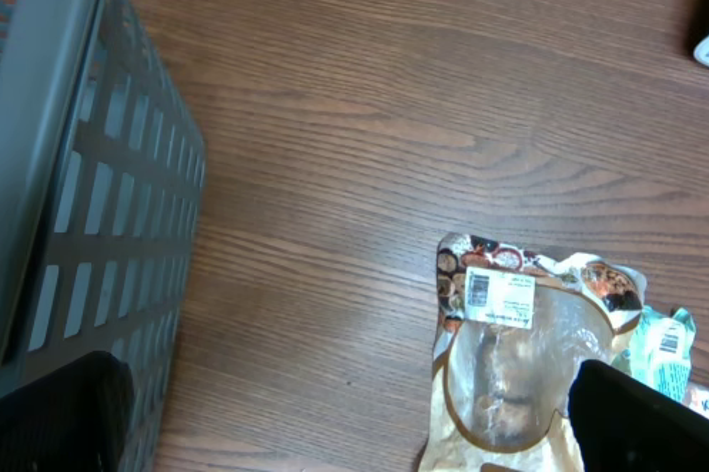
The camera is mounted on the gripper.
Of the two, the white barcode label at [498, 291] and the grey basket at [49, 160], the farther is the white barcode label.
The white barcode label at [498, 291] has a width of 1.9 inches.
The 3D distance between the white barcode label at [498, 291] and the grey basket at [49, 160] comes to 12.1 inches.
